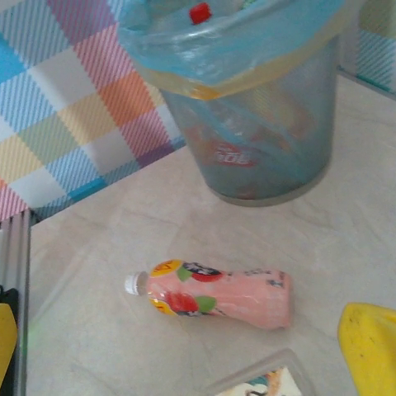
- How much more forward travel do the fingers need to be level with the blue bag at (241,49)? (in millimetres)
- 259 mm
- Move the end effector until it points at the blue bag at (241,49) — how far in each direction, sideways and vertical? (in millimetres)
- right 62 mm / up 65 mm
